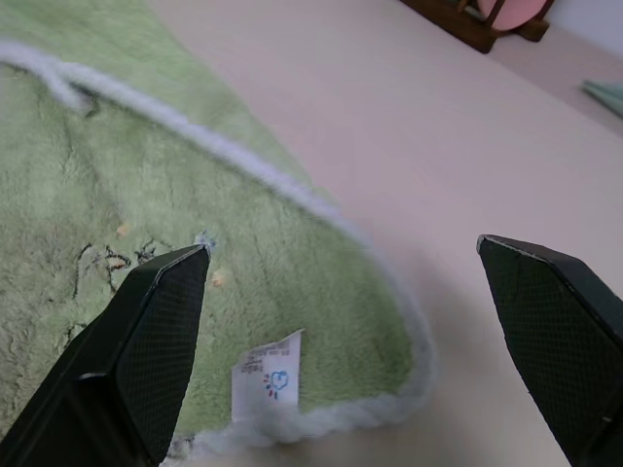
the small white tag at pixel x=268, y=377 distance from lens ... 0.136 meters
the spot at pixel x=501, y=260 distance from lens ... 0.093 meters
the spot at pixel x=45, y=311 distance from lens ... 0.136 meters
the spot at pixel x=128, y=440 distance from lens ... 0.062 meters
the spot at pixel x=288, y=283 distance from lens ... 0.162 meters
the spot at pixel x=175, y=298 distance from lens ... 0.079 meters
